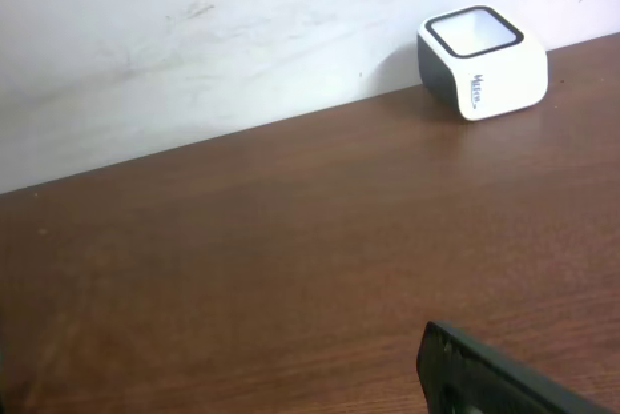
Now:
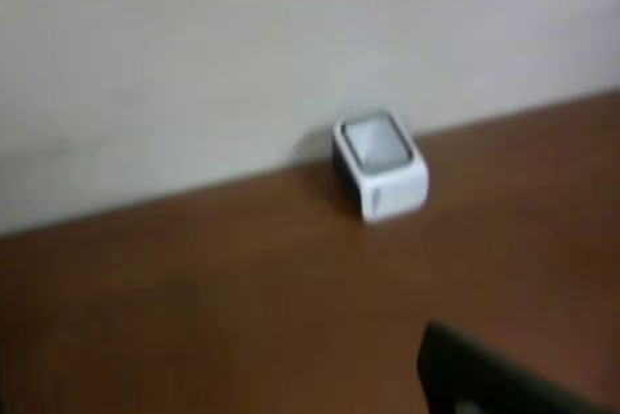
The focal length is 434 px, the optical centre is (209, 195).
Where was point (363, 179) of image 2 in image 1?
[458, 63]
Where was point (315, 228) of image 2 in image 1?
[402, 136]
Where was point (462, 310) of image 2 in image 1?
out of view
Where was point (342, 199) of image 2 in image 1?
[437, 110]
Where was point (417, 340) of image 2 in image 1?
[550, 213]
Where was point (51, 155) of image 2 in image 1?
[118, 80]
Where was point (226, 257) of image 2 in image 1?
[294, 168]
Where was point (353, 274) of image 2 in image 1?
[452, 166]
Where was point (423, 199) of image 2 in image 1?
[544, 89]
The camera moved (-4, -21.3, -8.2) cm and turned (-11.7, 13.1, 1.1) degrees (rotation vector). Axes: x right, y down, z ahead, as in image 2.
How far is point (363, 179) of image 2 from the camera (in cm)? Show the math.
In image 1: (458, 63)
Lens distortion: small
Corrected for the turn = (458, 63) rotated by (11.7, -13.1, -1.1) degrees = (351, -27)
Parallax in y = -27 − 179 = -206 px
Pixels from centre = -27 − 195 = -222 px
Depth = (focal length × move down − pixels from centre × move ahead) / parallax = (434 × (-21.3) − (-222) × (-8.2)) / (-206) = (-9244.2 − 1820.4) / (-206) = -11064.6 / (-206) = 53.7 cm
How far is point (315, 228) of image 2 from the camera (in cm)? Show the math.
In image 1: (402, 136)
Lens distortion: small
Corrected for the turn = (402, 136) rotated by (11.7, -13.1, -1.1) degrees = (297, 47)
Parallax in y = 47 − 228 = -181 px
Pixels from centre = 47 − 195 = -148 px
Depth = (focal length × move down − pixels from centre × move ahead) / parallax = (434 × (-21.3) − (-148) × (-8.2)) / (-181) = (-9244.2 − 1213.6) / (-181) = -10457.8 / (-181) = 57.8 cm
